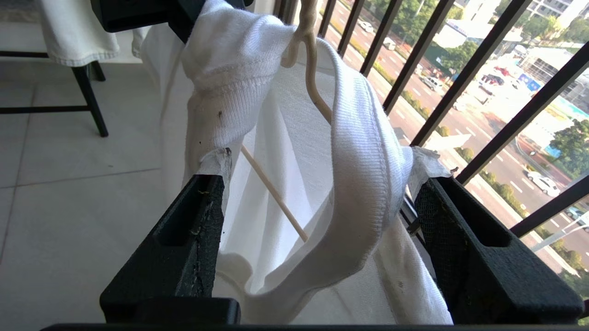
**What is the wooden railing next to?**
The railing isn't wooden; it looks like dark metal bars, and it's next to the white garment.

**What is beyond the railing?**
A street with cars and trees

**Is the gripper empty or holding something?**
The gripper is holding white fabric between its fingers.

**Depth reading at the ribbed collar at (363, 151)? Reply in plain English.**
The scene depth at the ribbed collar at (363, 151) is 3.4 in.

